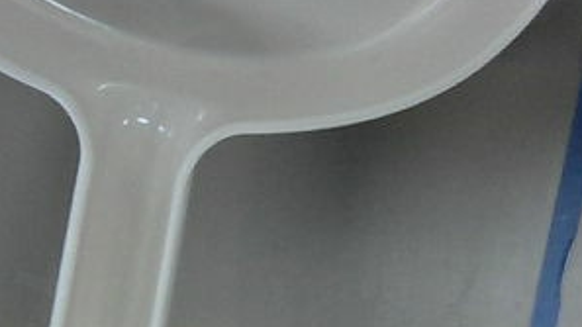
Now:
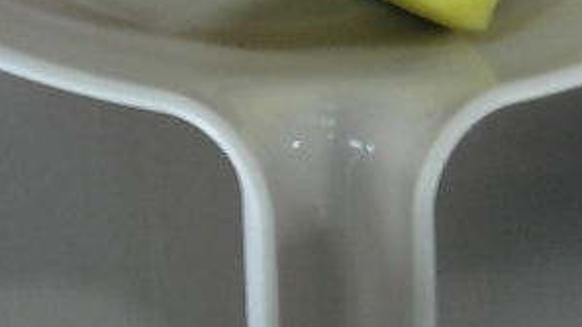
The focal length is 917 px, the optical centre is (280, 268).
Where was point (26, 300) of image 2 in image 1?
[9, 177]
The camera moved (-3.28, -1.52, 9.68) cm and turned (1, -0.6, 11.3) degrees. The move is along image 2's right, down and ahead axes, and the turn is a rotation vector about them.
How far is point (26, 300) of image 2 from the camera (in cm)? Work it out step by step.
In image 1: (9, 177)
Lens distortion: small
With the camera's turn undone = (9, 177) rotated by (-1, 0.6, -11.3) degrees = (9, 247)
Disparity in y = 247 - 300 = -53 px
Pixels from centre = 247 - 268 = -21 px
Depth = (focal length * move down - pixels from centre * move ahead) / disparity = (917 * (-1.52) - (-21) * 9.68) / (-53) = (-1393.84 - (-203.28)) / (-53) = -1190.56 / (-53) = 22.5 cm
